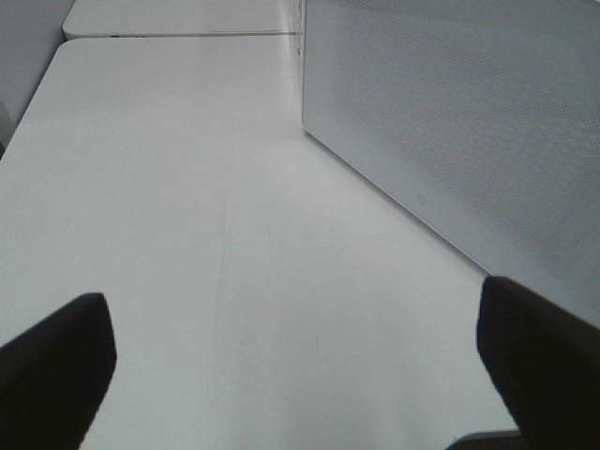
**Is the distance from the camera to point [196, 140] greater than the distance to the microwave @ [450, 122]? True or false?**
true

